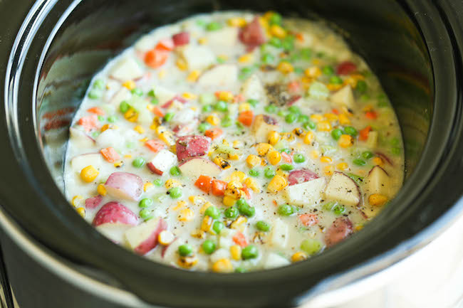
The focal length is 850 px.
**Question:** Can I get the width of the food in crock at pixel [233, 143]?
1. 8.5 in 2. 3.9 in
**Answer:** 1.

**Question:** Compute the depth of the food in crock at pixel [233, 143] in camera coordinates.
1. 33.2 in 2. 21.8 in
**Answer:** 2.

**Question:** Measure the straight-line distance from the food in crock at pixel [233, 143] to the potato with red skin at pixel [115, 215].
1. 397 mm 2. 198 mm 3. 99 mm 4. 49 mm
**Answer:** 3.

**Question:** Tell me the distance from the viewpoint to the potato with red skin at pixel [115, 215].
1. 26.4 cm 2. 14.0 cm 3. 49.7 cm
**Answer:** 3.

